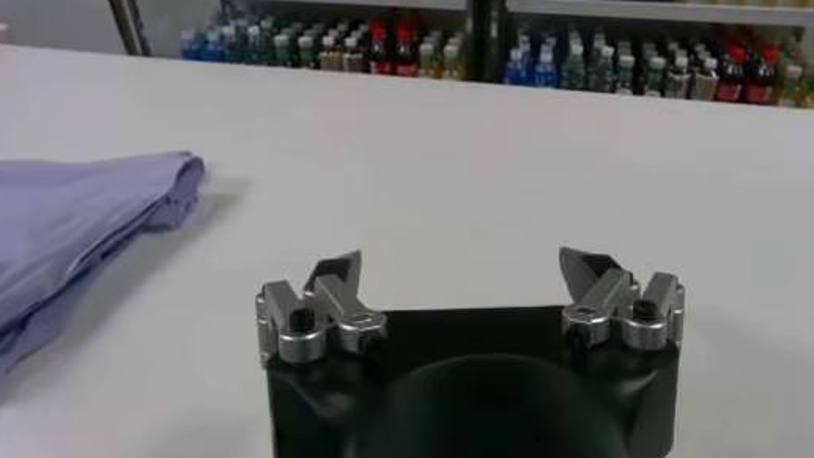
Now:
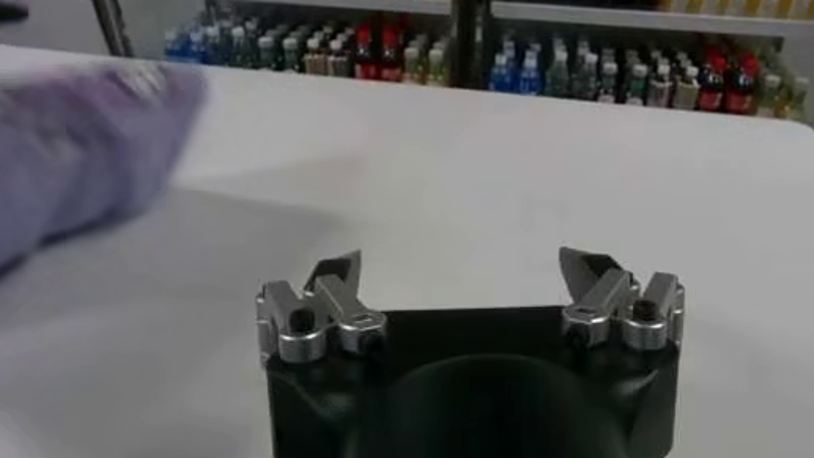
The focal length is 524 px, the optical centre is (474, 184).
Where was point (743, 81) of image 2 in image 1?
[764, 71]
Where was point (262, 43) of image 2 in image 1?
[277, 41]
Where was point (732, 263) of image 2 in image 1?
[765, 256]
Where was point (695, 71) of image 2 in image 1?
[713, 63]
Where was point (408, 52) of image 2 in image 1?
[423, 48]
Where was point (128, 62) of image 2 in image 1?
[149, 61]
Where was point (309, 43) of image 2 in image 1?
[324, 40]
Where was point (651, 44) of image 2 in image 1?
[668, 36]
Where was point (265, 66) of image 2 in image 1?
[280, 64]
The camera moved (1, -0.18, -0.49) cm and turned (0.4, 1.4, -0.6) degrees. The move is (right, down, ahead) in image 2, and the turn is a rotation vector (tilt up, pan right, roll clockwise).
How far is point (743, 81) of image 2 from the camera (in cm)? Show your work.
In image 1: (764, 71)
Lens distortion: small
Corrected for the turn = (764, 71) rotated by (-0.4, -1.4, 0.6) degrees = (748, 79)
Shift in x = 748 − 743 = 5 px, too small to triangulate
Depth ≈ 138.5 cm
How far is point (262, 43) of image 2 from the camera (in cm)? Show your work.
In image 1: (277, 41)
Lens distortion: small
Corrected for the turn = (277, 41) rotated by (-0.4, -1.4, 0.6) degrees = (264, 41)
Shift in x = 264 − 262 = 2 px, too small to triangulate
Depth ≈ 149.5 cm
